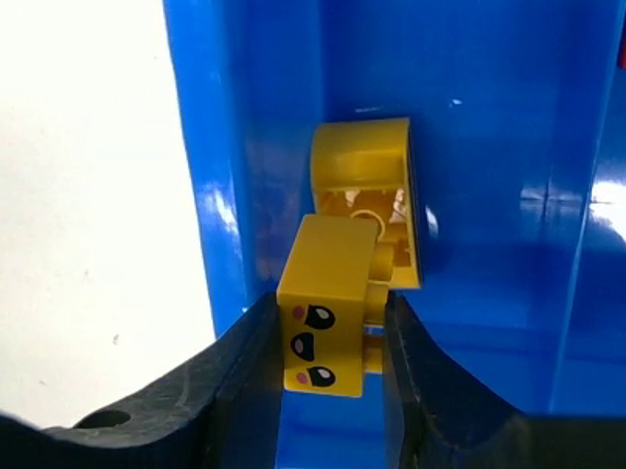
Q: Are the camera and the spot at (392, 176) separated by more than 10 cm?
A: Yes
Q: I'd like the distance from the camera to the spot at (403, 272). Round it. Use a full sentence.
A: The photo places the spot at (403, 272) at a depth of 20 cm.
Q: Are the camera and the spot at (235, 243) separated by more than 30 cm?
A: No
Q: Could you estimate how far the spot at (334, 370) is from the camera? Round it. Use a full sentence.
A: From where the picture was taken, the spot at (334, 370) is about 14 cm away.
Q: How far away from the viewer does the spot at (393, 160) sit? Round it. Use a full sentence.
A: From the lens, the spot at (393, 160) is about 19 cm away.
